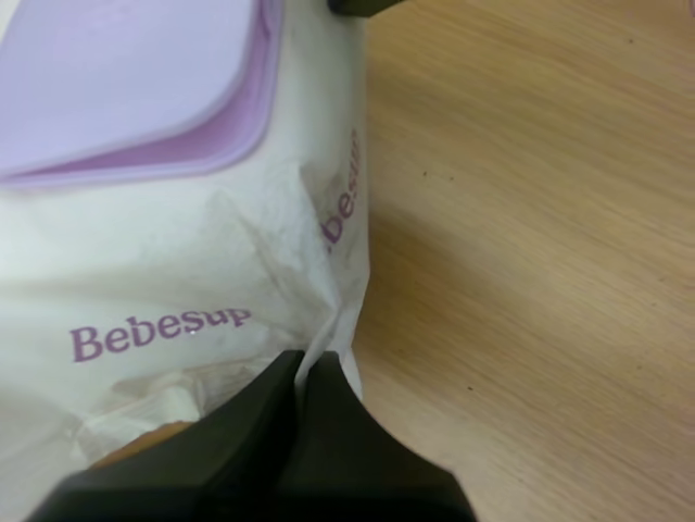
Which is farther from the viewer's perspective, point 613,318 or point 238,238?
point 613,318

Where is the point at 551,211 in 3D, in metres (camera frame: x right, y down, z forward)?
(0.086, -0.021, 0.184)

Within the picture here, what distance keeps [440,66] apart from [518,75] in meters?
0.041

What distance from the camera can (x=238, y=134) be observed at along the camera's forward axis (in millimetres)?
94

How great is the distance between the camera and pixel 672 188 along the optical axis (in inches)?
7.59

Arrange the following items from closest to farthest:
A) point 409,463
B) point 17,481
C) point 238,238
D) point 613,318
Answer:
point 409,463 → point 238,238 → point 17,481 → point 613,318

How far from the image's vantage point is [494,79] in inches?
8.45

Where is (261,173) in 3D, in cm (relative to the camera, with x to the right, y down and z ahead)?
(-2.1, -2.0, 9.5)

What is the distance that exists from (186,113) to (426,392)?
0.377 ft

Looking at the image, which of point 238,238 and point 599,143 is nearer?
point 238,238

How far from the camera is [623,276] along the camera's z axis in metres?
0.172

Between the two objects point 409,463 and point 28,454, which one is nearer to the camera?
point 409,463

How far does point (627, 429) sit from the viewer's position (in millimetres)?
148

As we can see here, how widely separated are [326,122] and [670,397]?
0.513 feet

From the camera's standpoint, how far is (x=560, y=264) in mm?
173

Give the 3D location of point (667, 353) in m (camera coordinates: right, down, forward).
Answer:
(0.119, 0.036, 0.160)

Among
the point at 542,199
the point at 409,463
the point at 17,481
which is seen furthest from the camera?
the point at 542,199

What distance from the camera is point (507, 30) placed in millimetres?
231

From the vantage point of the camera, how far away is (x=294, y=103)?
10.2 centimetres

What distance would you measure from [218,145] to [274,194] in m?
0.016

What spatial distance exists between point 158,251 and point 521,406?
0.128m

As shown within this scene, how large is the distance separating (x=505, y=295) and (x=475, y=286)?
12 millimetres

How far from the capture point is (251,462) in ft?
0.211
